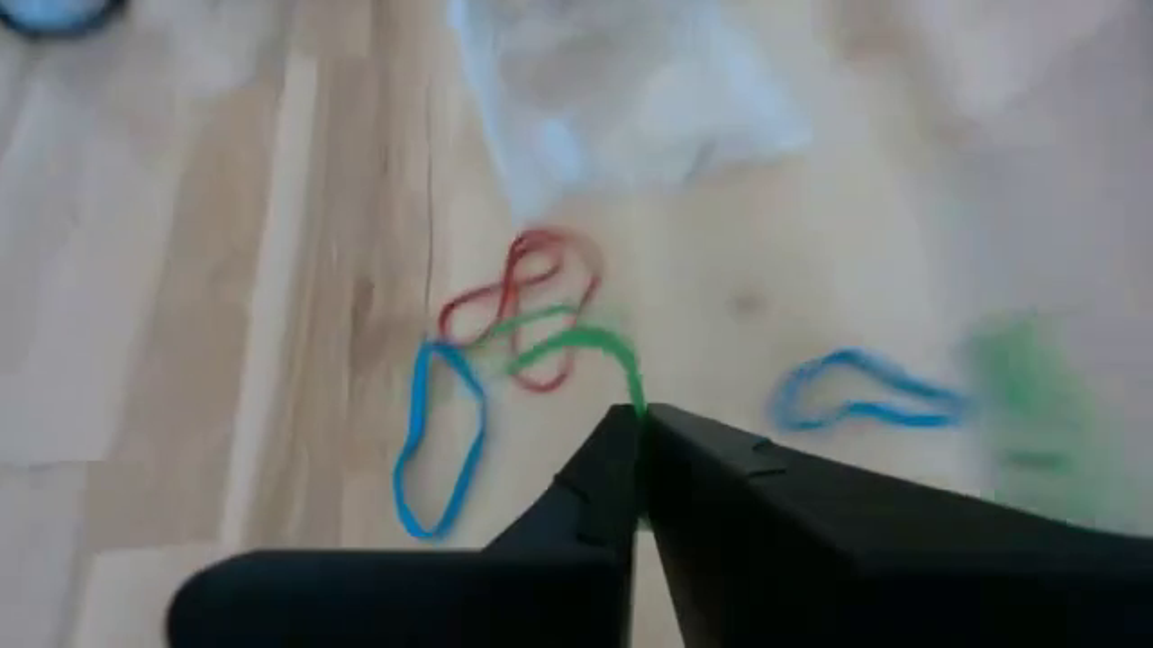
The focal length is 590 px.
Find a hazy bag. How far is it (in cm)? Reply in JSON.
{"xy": [631, 98], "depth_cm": 31.6}
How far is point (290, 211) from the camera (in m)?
0.277
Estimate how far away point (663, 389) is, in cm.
24.5
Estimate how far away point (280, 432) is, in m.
0.232
